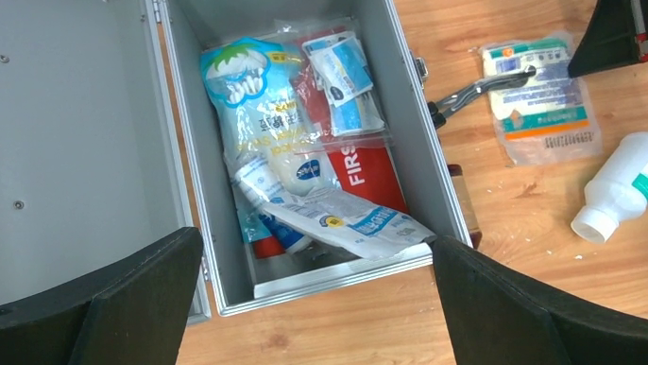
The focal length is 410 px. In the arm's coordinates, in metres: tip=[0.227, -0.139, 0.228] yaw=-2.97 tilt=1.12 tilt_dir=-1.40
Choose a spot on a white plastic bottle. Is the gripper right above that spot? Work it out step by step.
White plastic bottle: pixel (628, 182)
Spot straight below the gripper: (317, 263)
Offset right in the image ≈ 0.252 m
Offset up in the image ≈ 0.074 m
Image right, in the arm's axes = (cos(yaw), sin(yaw)) = (cos(-2.97), sin(-2.97)) = (-0.985, -0.171)
Image up, in the arm's axes = (-sin(yaw), cos(yaw)) = (0.171, -0.985)
Move = offset right × image right + offset up × image up = 0.252 × (-0.985, -0.171) + 0.074 × (0.171, -0.985) = (-0.236, -0.116) m
New position = tip + move = (0.227, -0.139) + (-0.236, -0.116) = (-0.009, -0.255) m
Distance to move = √((-0.236)² + (-0.116)²) = 0.263 m
Lined up (within 0.02 m)? 0.263 ≥ 0.02, so no
